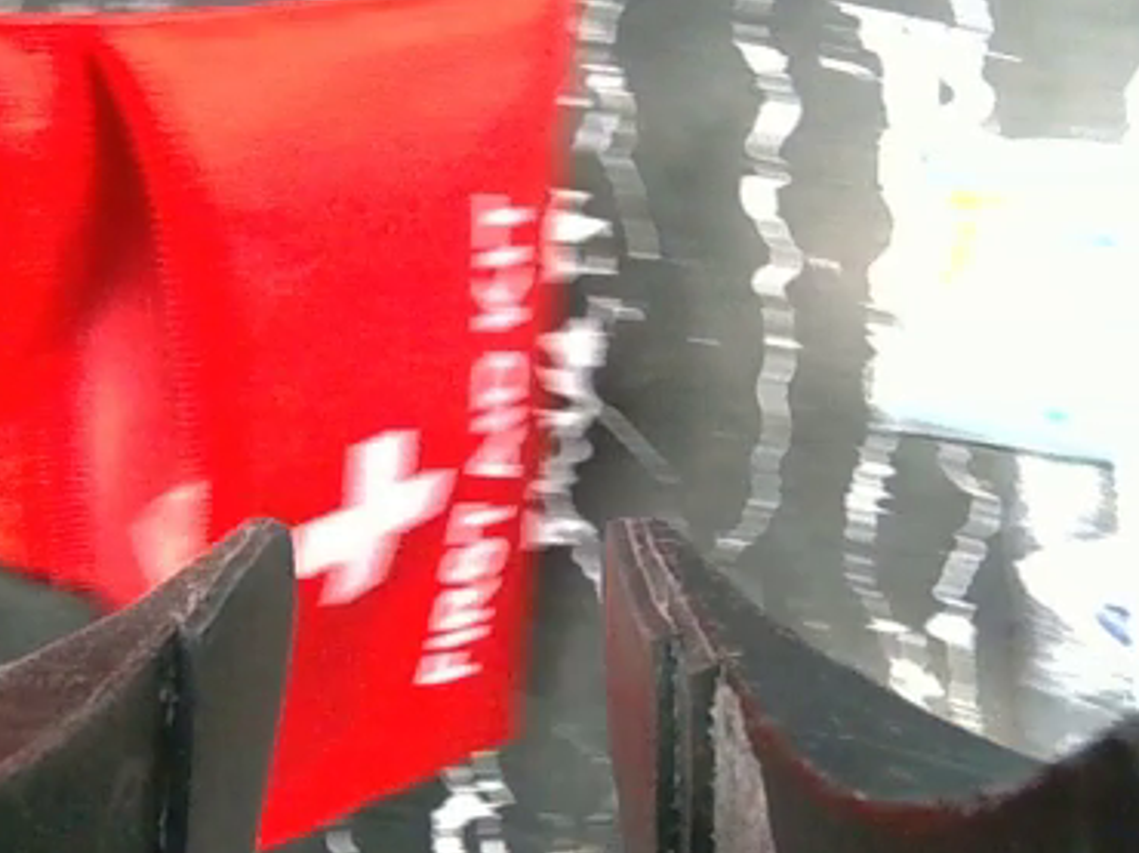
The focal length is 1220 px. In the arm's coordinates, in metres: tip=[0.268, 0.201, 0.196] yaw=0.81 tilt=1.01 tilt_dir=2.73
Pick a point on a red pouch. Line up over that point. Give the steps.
Red pouch: pixel (210, 257)
Going straight down, the gripper lands at: (797, 496)
Gap right in the image ≈ -0.041 m
Gap up in the image ≈ 0.038 m
Image right, in the arm's axes = (cos(yaw), sin(yaw)) = (cos(0.81), sin(0.81)) = (0.689, 0.724)
Image up, in the arm's axes = (-sin(yaw), cos(yaw)) = (-0.724, 0.689)
Move = gap right × image right + gap up × image up = -0.041 × (0.689, 0.724) + 0.038 × (-0.724, 0.689) = (-0.056, -0.004) m
Goal = tip + move = (0.268, 0.201) + (-0.056, -0.004) = (0.212, 0.197) m
Length of the move = √((-0.056)² + (-0.004)²) = 0.056 m
Lined up to begin with (within 0.02 m)? 0.056 ≥ 0.02, so no
